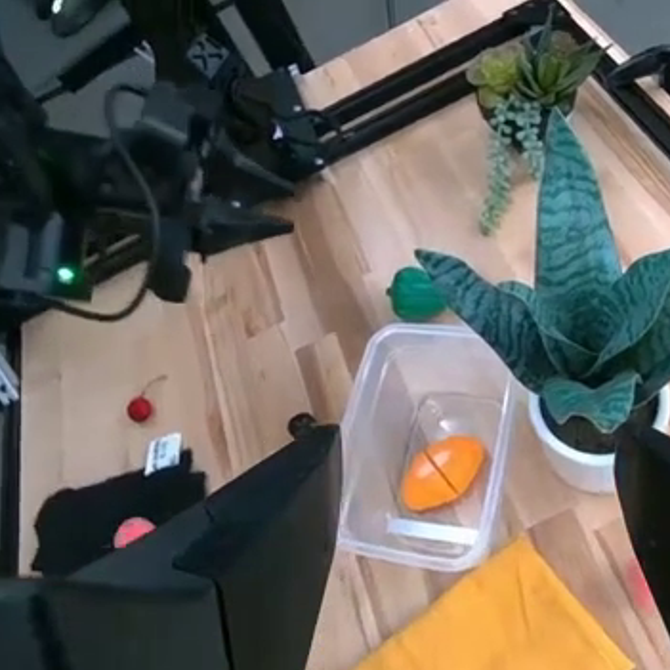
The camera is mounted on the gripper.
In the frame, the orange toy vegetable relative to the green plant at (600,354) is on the left.
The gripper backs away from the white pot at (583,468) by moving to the left.
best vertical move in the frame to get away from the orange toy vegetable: up
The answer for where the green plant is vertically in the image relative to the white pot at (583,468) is up.
